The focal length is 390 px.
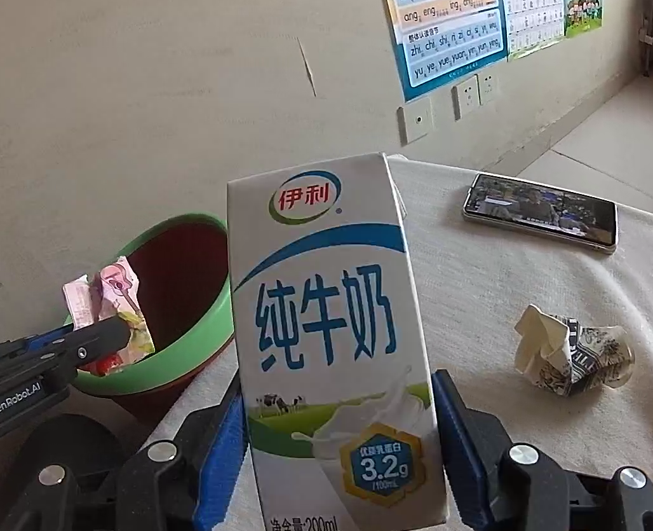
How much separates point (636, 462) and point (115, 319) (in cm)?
33.3

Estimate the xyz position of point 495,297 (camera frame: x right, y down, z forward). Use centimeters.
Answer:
(13.8, 2.6, 29.8)

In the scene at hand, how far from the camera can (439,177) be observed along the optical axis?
16.91 inches

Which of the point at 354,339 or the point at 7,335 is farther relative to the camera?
the point at 7,335

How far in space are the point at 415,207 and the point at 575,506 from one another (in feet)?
1.200

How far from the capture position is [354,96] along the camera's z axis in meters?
0.663

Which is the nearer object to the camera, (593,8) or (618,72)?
(593,8)

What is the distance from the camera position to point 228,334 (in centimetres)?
33.5

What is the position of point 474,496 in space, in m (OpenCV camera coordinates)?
(0.030, 0.048, 0.066)

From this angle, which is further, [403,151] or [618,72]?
[618,72]

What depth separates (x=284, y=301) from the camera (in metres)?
0.106

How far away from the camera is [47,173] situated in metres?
0.429

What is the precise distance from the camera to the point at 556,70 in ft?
3.288

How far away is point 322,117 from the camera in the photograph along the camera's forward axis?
2.135 feet

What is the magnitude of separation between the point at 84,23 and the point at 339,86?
1.425 ft

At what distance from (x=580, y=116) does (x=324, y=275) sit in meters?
1.605

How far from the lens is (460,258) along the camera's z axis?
0.338m

